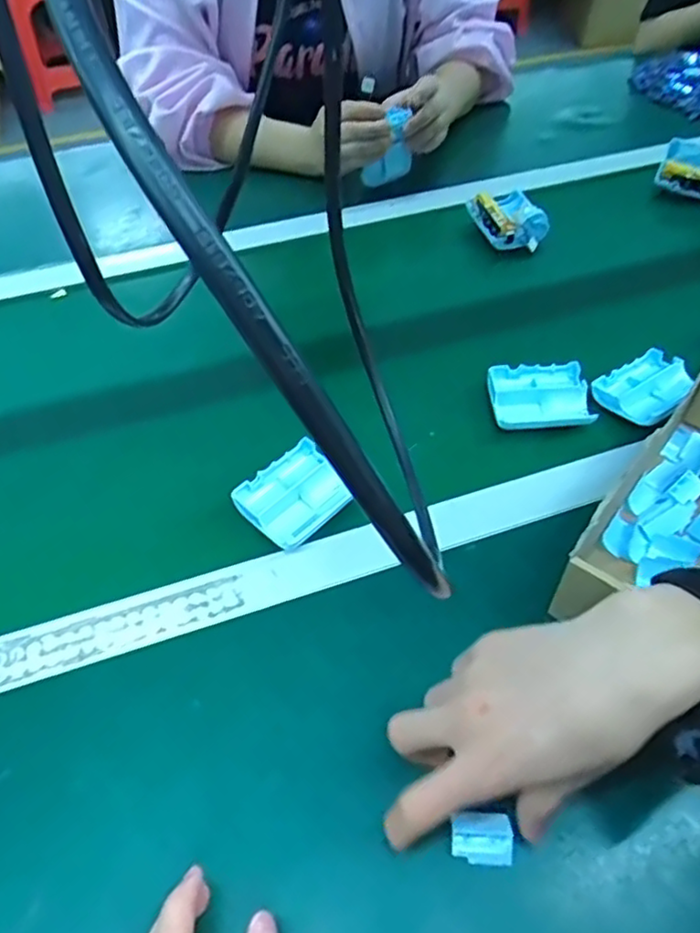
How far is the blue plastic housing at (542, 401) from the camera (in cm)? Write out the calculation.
Edge pixels: (489, 399), (588, 392)
Physical size ~ 8.6 cm
Apparent size = sqrt((588 - 489)**2 + (399 - 392)**2) = 99 px
Focal length ~ 670 px
Depth = focal length * physical size / apparent size = 670 * 8.6 / 99 = 58.2 cm
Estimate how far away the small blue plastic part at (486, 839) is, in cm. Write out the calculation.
Edge pixels: (450, 836), (514, 836)
Physical size ~ 3.5 cm
Apparent size = 514 - 450 = 64 px
Depth = focal length * physical size / apparent size = 670 * 3.5 / 64 = 36.6 cm
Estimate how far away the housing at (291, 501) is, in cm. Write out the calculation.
Edge pixels: (254, 527), (334, 469)
Physical size ~ 7.7 cm
Apparent size = sqrt((334 - 254)**2 + (527 - 469)**2) = 99 px
Depth = focal length * physical size / apparent size = 670 * 7.7 / 99 = 52.1 cm
